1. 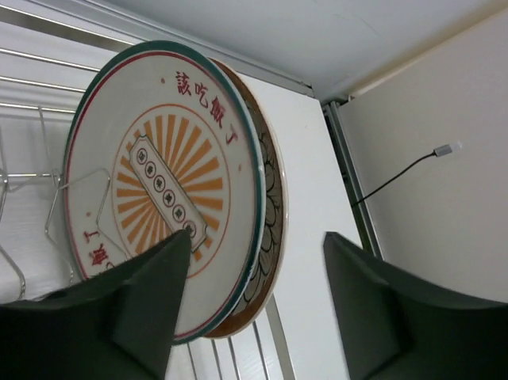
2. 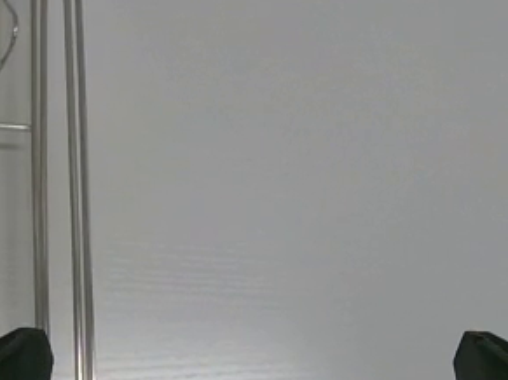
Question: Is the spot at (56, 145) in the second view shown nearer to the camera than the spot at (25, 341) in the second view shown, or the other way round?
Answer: From the camera's viewpoint, the closer of the spot at (25, 341) in the second view shown and the spot at (56, 145) in the second view shown is the spot at (25, 341) in the second view shown.

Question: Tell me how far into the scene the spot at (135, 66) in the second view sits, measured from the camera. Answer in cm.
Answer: The spot at (135, 66) in the second view sits 44.2 cm from the camera.

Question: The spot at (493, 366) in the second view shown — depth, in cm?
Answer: The distance from the camera to the spot at (493, 366) in the second view shown is 12.4 cm.

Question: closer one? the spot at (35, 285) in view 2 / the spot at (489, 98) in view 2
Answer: The nearer to the camera, of the spot at (35, 285) in view 2 and the spot at (489, 98) in view 2, is the spot at (35, 285) in view 2.

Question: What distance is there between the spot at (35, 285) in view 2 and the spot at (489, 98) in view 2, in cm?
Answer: The estimated distance from the spot at (489, 98) in view 2 to the spot at (35, 285) in view 2 is 37.2 cm.

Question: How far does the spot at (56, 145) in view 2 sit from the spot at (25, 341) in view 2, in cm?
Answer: As the crow flies, the spot at (25, 341) in view 2 to the spot at (56, 145) in view 2 is 28.3 cm.

